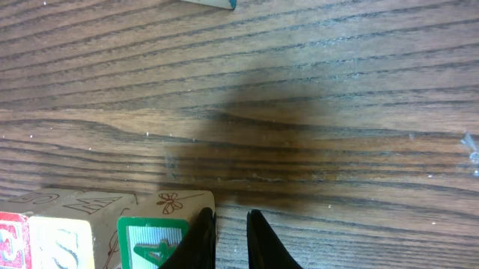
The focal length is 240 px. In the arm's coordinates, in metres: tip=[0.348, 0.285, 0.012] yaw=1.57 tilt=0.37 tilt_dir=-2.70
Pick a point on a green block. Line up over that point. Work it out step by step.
Green block: at (153, 239)
Spot straight below the gripper: (244, 203)
Gap right in the picture ≈ -0.027 m
Gap up in the picture ≈ -0.001 m
Picture right, in the arm's axes = (cos(yaw), sin(yaw)) = (cos(1.57), sin(1.57)) = (0.001, 1.000)
Picture up, in the arm's axes = (-sin(yaw), cos(yaw)) = (-1.000, 0.001)
Move = gap right * picture right + gap up * picture up = -0.027 * (0.001, 1.000) + (-0.001) * (-1.000, 0.001) = (0.001, -0.027) m
Goal = tip + move = (0.348, 0.285) + (0.001, -0.027) = (0.349, 0.258) m
Distance to move = sqrt(0.001^2 + (-0.027)^2) = 0.027 m
Lined up before the move (within 0.02 m)? 0.027 >= 0.02, so no
